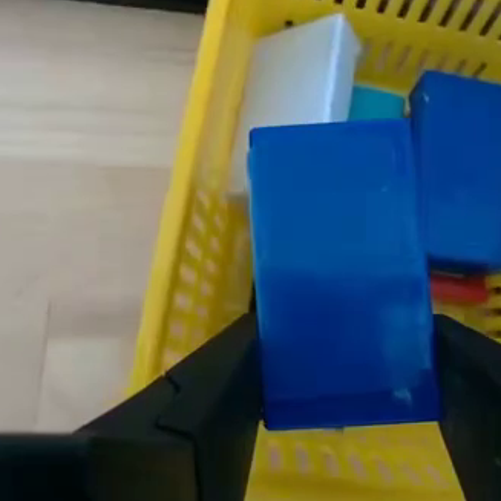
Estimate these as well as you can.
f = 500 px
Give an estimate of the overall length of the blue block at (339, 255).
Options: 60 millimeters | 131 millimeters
60 millimeters
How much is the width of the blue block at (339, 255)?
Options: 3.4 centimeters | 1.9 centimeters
3.4 centimeters
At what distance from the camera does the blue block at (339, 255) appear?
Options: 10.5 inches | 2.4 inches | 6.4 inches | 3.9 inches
3.9 inches
